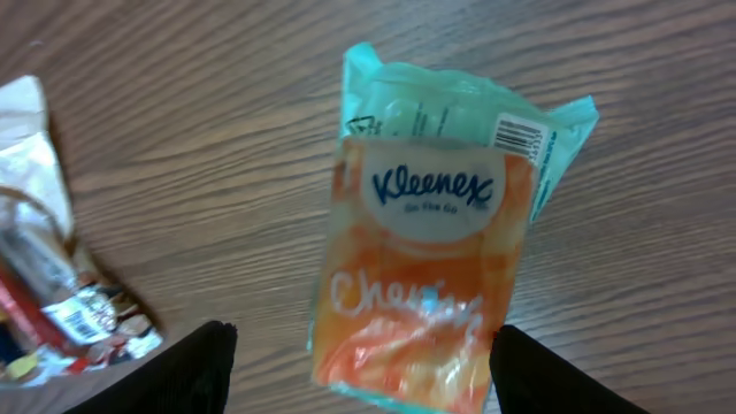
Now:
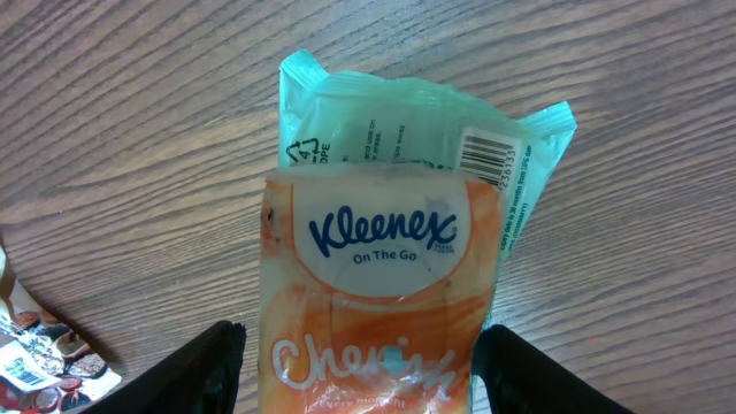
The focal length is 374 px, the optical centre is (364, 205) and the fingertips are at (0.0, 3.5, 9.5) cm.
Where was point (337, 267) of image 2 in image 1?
[392, 213]
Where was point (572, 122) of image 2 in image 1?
[594, 115]
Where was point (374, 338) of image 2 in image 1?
[416, 277]
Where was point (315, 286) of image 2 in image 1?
[372, 228]
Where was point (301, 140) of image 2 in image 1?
[361, 116]
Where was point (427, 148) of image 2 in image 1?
[466, 129]
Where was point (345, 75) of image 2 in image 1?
[397, 65]
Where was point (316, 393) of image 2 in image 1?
[363, 321]
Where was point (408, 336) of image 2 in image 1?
[445, 279]
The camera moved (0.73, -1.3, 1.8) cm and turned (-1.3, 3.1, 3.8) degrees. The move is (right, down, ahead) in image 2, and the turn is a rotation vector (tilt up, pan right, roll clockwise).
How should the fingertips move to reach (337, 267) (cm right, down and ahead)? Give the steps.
Same point in image 1: (392, 213)
Lens distortion: small
Without the rotation = (392, 213) rotated by (1.3, -3.1, -3.8) degrees = (372, 203)
Disparity in y = 203 - 267 = -64 px
Pixels from centre = 203 - 205 = -2 px
Depth = (focal length * move down - pixels from centre * move ahead) / disparity = (374 * (-1.3) - (-2) * 1.8) / (-64) = (-486.2 - (-3.6)) / (-64) = -482.6 / (-64) = 7.5 cm
Right of the camera = (x - centre x) * depth / focal length = (337 - 364) * 7.5 / 374 = -0.5 cm
Down from the camera = (y - centre y) * depth / focal length = (267 - 205) * 7.5 / 374 = 1.2 cm
From the fingertips = (right, down, depth) - fingertips = (-0.5, 1.2, 7.5) - (0.0, 3.5, 9.5) = (-0.5, -2.3, -2.0) cm
Would closing now pinch that exact spot? no
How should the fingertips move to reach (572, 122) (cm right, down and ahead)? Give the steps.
Same point in image 1: (594, 115)
Lens distortion: small
Without the rotation = (594, 115) rotated by (1.3, -3.1, -3.8) degrees = (562, 95)
Disparity in y = 95 - 122 = -27 px
Pixels from centre = 95 - 205 = -110 px
Depth = (focal length * move down - pixels from centre * move ahead) / disparity = (374 * (-1.3) - (-110) * 1.8) / (-27) = (-486.2 - (-198)) / (-27) = -288.2 / (-27) = 10.7 cm
Right of the camera = (x - centre x) * depth / focal length = (572 - 364) * 10.7 / 374 = 6.0 cm
Down from the camera = (y - centre y) * depth / focal length = (122 - 205) * 10.7 / 374 = -2.4 cm
From the fingertips = (right, down, depth) - fingertips = (6.0, -2.4, 10.7) - (0.0, 3.5, 9.5) = (6.0, -5.9, 1.2) cm
Would closing now pinch that exact spot? no
